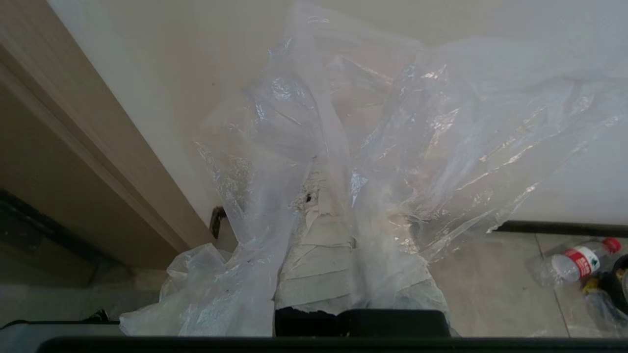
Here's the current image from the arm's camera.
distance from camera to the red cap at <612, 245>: 29.9 in
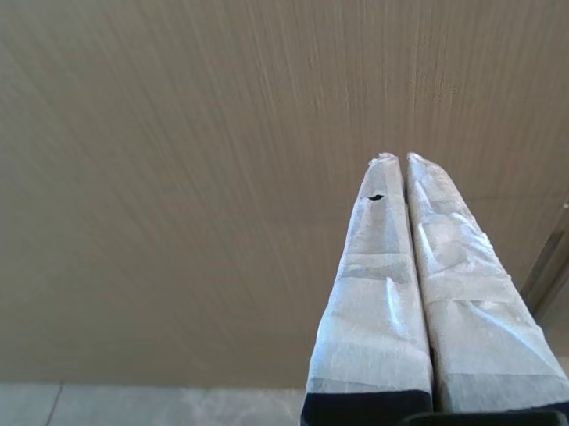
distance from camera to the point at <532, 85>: 9.8 in
